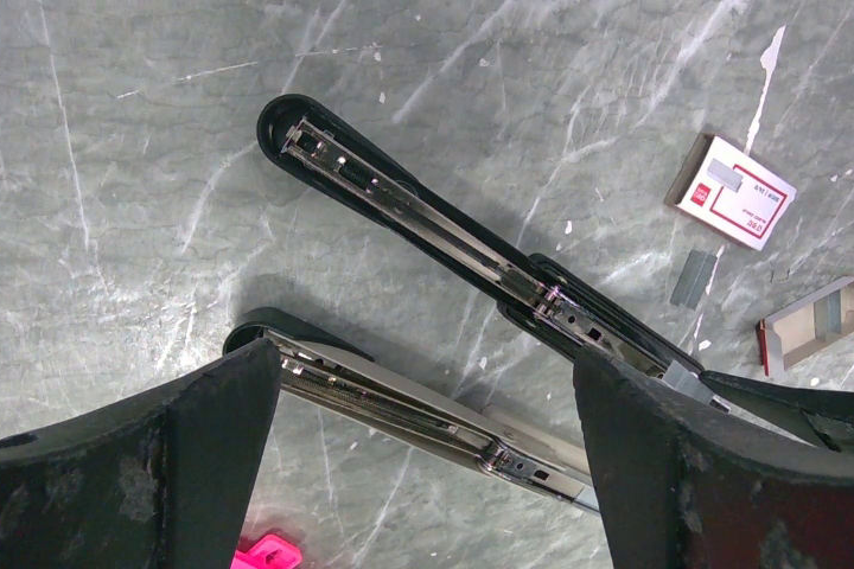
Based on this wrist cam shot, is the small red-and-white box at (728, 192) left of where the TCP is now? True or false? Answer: false
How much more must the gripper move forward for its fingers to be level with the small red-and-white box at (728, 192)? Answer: 0.127 metres
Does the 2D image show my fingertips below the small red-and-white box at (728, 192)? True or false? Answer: true
